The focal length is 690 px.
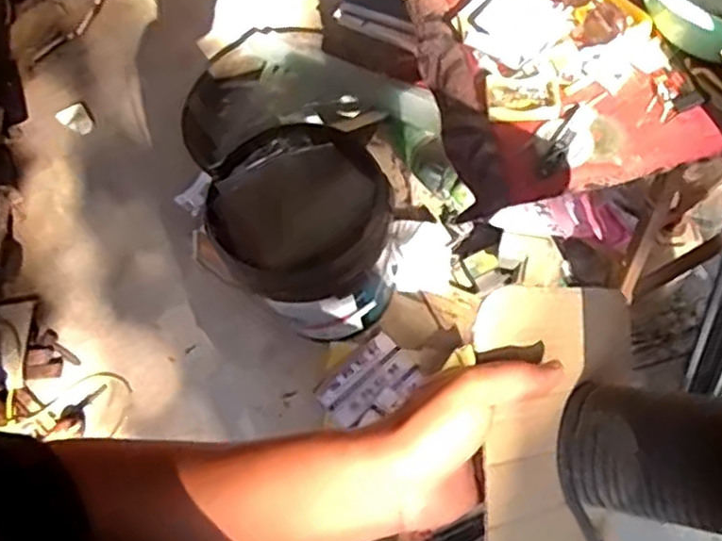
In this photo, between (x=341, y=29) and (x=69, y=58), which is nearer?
(x=341, y=29)

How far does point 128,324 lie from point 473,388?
1.65 metres

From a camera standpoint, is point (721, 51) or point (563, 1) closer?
point (721, 51)

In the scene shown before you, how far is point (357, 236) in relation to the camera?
138.1 cm

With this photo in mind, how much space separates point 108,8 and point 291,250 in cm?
151.9

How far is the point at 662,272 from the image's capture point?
131.8cm

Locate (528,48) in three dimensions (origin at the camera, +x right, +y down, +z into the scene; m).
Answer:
(0.242, -0.322, 0.993)

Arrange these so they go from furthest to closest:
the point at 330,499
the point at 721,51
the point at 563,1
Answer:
the point at 563,1, the point at 721,51, the point at 330,499

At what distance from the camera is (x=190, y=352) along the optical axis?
185.1 centimetres

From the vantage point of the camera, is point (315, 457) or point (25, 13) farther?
point (25, 13)

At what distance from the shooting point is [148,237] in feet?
6.60

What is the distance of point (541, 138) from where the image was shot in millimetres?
933

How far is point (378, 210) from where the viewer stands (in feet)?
4.50

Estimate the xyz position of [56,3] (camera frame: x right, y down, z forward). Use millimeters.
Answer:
(-1065, -939, 2535)

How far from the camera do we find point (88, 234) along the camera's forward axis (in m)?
2.05

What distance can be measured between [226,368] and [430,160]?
741mm

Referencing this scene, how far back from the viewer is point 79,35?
96.92 inches

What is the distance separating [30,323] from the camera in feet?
6.34

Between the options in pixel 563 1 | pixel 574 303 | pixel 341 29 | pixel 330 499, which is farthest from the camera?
pixel 341 29

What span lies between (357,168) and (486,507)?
108.6 cm

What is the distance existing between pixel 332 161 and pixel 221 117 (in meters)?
0.70

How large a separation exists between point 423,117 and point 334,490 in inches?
57.30

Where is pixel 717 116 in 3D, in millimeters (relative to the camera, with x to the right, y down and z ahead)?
(495, -214, 930)
